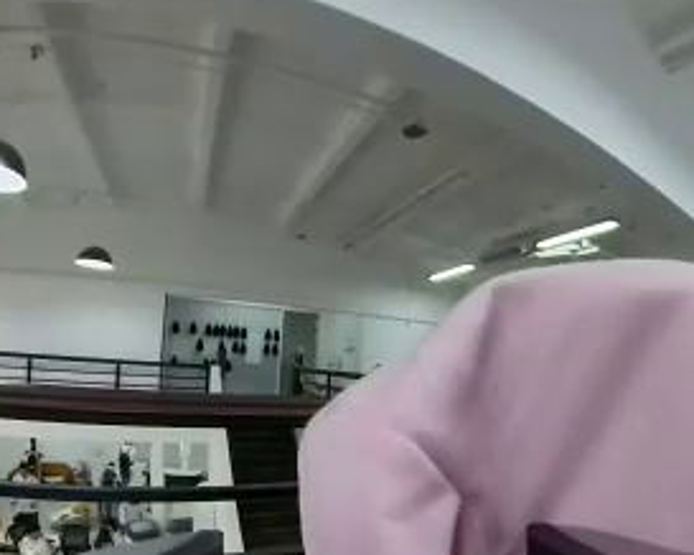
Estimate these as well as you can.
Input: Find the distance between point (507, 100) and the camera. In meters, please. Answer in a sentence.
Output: It's roughly 1.5 metres from the lens.
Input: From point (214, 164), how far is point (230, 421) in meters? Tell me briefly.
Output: ~4.9 metres
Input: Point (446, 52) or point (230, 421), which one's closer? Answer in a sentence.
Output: Point (230, 421) sits closer.
